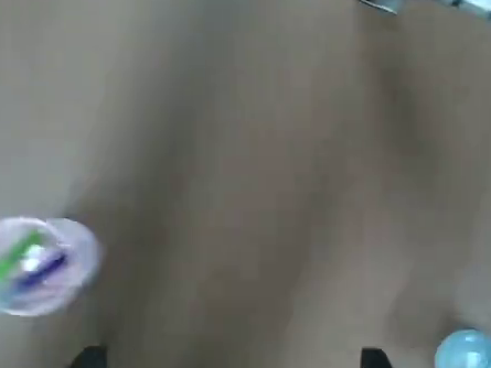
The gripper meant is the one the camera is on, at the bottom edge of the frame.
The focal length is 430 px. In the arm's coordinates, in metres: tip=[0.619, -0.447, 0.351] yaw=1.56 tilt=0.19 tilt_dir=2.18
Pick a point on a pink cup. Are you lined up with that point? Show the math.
Pink cup: at (30, 264)
Where the gripper would land: (211, 253)
Gap right in the image: about -0.180 m
Gap up in the image: about -0.002 m
Image right, in the arm's axes = (cos(yaw), sin(yaw)) = (cos(1.56), sin(1.56)) = (0.011, 1.000)
Image up, in the arm's axes = (-sin(yaw), cos(yaw)) = (-1.000, 0.011)
Move = gap right * image right + gap up * image up = -0.180 * (0.011, 1.000) + (-0.002) * (-1.000, 0.011) = (0.000, -0.180) m
New position = tip + move = (0.619, -0.447) + (0.000, -0.180) = (0.619, -0.627) m
Length of the move = sqrt(0.000^2 + (-0.180)^2) = 0.180 m
Lined up (within 0.02 m)? 0.180 >= 0.02, so no
